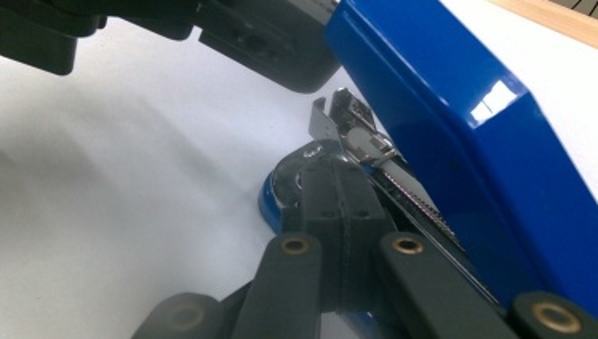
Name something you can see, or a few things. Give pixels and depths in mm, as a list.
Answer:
- lid (472, 138): 67 mm

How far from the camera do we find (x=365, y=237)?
6.2 centimetres

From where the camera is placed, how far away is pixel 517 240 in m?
0.070

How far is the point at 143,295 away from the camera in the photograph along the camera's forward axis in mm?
110

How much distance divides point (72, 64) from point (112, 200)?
0.056 metres

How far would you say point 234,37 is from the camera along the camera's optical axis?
0.288 feet

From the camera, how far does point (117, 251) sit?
0.118m

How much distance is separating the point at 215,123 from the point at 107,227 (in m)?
0.062

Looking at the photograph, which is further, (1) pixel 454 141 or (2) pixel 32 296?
(2) pixel 32 296

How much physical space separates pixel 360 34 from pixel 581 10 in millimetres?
1322

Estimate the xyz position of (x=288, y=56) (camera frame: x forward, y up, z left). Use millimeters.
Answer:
(92, 30, 3)

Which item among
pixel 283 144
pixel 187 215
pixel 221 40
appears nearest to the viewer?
pixel 221 40

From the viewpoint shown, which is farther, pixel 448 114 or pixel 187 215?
pixel 187 215

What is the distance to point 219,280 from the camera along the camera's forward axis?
11.4 cm

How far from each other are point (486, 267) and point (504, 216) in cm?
1.3

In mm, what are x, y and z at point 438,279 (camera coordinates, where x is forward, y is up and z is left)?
(47, -15, -19)

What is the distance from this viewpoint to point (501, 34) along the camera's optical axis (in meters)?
0.220

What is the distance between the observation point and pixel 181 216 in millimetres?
128
